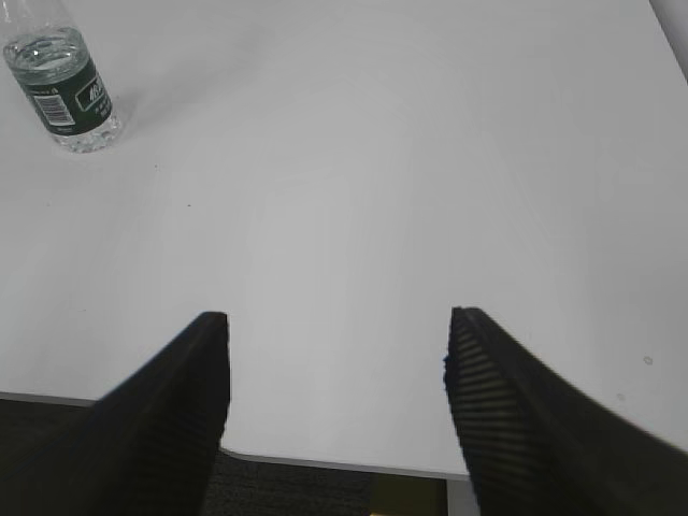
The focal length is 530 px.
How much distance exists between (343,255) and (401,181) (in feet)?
0.301

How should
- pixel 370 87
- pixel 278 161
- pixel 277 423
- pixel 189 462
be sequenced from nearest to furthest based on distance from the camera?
pixel 189 462
pixel 277 423
pixel 278 161
pixel 370 87

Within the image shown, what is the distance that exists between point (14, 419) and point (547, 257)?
64.1 cm

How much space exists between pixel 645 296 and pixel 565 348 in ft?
0.267

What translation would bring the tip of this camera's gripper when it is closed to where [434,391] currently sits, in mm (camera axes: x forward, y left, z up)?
(226, -59, -75)

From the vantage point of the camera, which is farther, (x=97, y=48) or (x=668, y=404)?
(x=97, y=48)

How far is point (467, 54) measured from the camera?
1.837 feet

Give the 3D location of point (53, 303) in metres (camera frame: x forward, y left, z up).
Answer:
(0.379, 0.209, -0.047)

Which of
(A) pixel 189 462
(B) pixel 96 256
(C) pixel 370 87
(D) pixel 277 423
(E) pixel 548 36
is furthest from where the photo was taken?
(E) pixel 548 36

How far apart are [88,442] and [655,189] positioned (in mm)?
491

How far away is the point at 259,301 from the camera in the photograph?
38.3cm

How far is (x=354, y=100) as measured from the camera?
51.3cm

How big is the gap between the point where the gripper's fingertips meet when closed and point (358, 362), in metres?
0.244

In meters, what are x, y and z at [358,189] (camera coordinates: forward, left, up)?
(0.447, -0.010, 0.041)

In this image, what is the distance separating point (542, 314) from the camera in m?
0.383

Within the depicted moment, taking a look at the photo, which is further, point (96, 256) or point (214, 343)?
point (96, 256)

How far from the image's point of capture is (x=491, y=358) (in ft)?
0.306

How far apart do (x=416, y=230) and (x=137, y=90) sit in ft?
1.002

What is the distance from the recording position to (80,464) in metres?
0.066

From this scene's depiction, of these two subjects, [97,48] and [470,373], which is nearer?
[470,373]

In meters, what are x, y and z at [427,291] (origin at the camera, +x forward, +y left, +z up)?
(0.391, -0.060, -0.040)

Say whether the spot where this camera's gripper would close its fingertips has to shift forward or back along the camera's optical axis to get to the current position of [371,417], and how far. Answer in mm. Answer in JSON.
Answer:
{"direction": "forward", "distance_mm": 216}

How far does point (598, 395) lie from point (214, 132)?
374mm

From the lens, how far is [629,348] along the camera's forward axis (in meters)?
0.369

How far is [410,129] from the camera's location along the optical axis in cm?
49.1

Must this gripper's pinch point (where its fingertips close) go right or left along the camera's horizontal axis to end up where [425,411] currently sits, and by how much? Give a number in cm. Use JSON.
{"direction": "right", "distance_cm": 5.2}

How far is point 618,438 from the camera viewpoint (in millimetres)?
71
